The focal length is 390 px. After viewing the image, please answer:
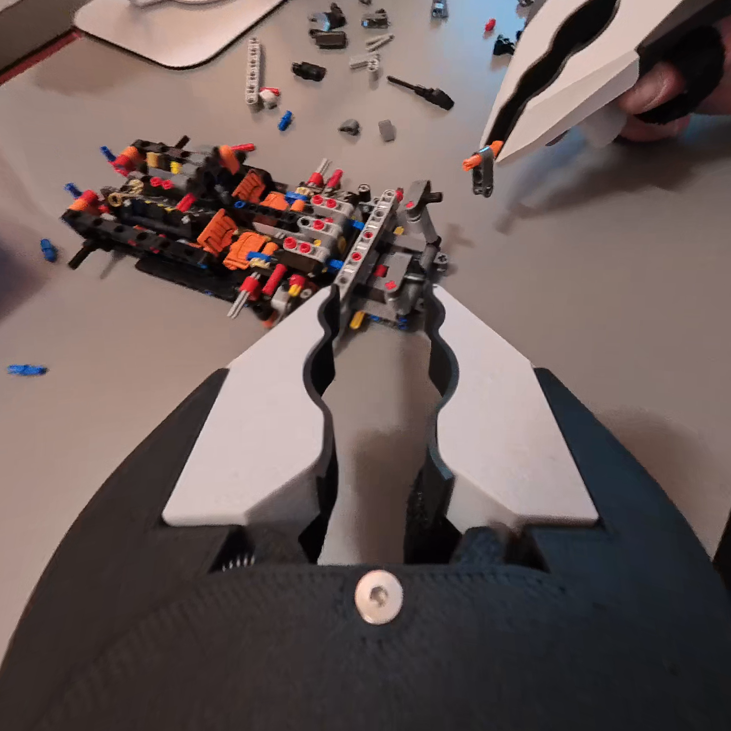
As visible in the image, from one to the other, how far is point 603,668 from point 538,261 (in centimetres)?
20.9

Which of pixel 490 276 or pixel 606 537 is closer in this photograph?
pixel 606 537

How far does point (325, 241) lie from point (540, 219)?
13.4 centimetres

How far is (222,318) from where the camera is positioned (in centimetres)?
22.4

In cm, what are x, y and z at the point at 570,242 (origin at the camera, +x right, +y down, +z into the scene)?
(12.2, -7.4, 21.8)

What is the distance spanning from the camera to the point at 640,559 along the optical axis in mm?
58

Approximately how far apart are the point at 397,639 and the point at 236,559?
0.101ft

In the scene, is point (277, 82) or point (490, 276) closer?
point (490, 276)

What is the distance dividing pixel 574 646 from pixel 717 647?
0.020 meters

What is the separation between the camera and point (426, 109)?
26.7 cm

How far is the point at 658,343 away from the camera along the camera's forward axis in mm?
193

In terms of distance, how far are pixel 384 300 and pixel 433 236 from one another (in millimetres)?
43

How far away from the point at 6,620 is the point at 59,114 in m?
0.343

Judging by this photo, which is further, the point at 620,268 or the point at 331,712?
the point at 620,268

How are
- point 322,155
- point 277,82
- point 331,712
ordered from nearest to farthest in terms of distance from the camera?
point 331,712 < point 322,155 < point 277,82

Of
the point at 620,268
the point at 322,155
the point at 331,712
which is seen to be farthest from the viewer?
the point at 322,155

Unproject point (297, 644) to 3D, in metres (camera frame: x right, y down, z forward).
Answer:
(-0.008, 0.032, 0.049)

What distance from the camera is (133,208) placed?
21.9 cm

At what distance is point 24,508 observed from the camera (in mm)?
200

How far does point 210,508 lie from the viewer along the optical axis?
2.65 inches

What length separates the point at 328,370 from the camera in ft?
0.361

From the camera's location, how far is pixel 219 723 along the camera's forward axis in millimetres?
44

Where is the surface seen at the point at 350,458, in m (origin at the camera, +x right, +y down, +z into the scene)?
(-0.007, 0.043, 0.191)
